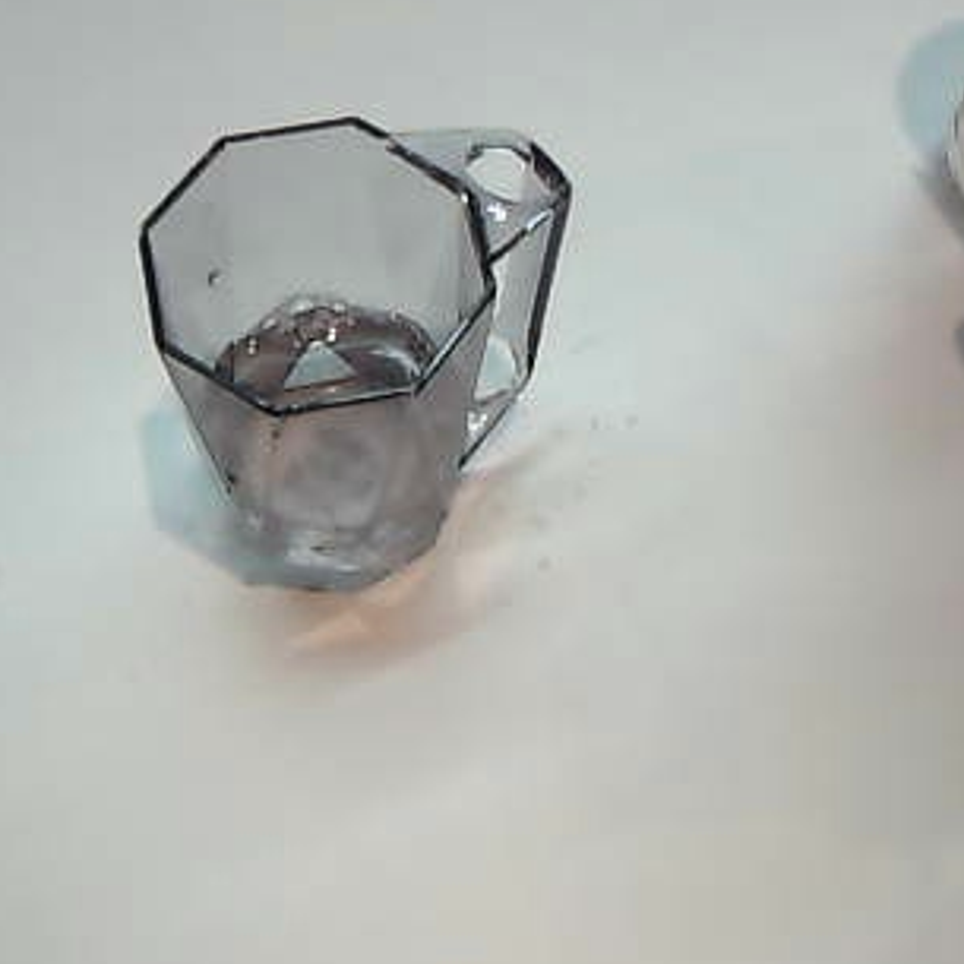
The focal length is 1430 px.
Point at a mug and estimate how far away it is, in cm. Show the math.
Location: (346, 273)
Opposite edges: (324, 585), (363, 122)
Size in pixels = √((363 − 324)² + (585 − 122)²) = 465 px
Real size ≈ 12.3 cm
Distance from the camera = focal length × real size ÷ size in pixels = 1430 × 12.3 ÷ 465 = 37.8 cm
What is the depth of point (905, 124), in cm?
46.5
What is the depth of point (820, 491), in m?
0.42
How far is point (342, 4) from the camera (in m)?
0.49
